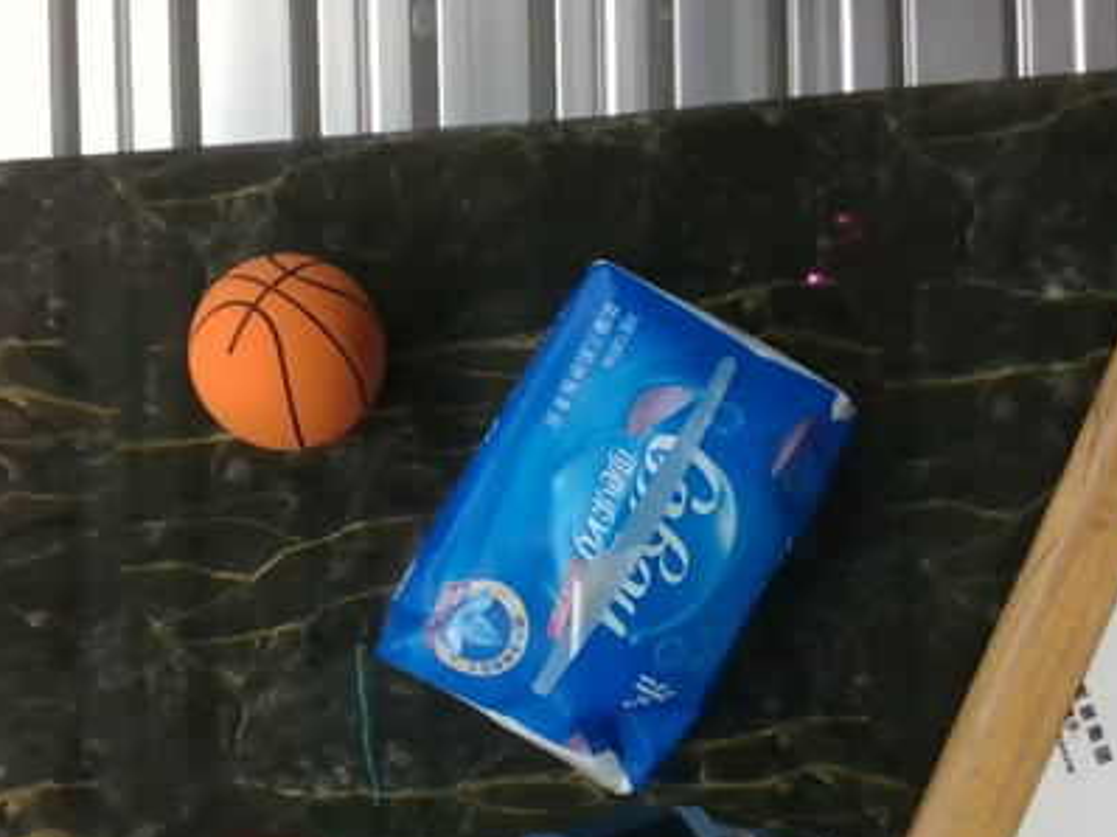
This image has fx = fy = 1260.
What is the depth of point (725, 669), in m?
0.425
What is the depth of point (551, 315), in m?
0.424
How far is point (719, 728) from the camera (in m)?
0.425
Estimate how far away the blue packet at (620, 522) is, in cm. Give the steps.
True size ~ 13.5 cm
Edges: (506, 722), (731, 331)
Size in the image = sqrt((731 - 506)**2 + (722 - 331)**2) = 451 px
Depth = focal length * true size / size in the image = 1260 * 13.5 / 451 = 37.7 cm
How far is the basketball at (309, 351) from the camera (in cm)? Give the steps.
True size ~ 5.7 cm
Edges: (189, 351), (383, 351)
Size in the image = 383 - 189 = 194 px
Depth = focal length * true size / size in the image = 1260 * 5.7 / 194 = 37.0 cm
